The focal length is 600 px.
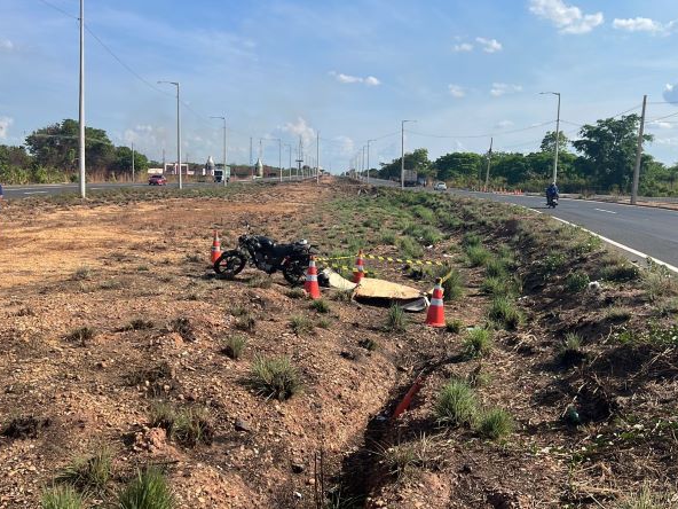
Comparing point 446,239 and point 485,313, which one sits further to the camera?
point 446,239

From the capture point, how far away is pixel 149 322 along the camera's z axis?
6.64m

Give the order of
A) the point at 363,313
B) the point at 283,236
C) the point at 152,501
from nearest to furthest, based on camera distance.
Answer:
the point at 152,501 → the point at 363,313 → the point at 283,236

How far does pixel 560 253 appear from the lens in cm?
1185

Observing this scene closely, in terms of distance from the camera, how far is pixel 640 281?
27.3 feet

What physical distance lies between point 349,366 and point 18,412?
3069 mm

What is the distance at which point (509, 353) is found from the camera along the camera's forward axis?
6832 millimetres

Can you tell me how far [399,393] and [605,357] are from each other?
6.62 ft

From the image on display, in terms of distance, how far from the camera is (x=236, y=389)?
17.1 feet

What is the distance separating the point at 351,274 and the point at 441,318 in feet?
11.7

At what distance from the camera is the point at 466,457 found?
4.15 metres

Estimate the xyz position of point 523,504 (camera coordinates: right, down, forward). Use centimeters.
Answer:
(107, 145, 344)

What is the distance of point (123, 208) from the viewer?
28556mm

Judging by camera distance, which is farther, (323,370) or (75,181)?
(75,181)

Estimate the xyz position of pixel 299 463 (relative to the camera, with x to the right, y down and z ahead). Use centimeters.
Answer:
(-29, 156, 448)

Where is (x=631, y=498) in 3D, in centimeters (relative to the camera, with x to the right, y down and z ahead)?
(158, 131, 319)

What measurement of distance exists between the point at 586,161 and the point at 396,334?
74.8 m

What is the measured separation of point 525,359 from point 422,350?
4.20 feet

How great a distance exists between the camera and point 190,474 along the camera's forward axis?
3.83 metres

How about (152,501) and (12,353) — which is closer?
(152,501)

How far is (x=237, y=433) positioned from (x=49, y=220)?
1906cm

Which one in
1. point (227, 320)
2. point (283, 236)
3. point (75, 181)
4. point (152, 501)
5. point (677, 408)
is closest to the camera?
point (152, 501)

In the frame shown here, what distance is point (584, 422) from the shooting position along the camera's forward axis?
15.0 feet
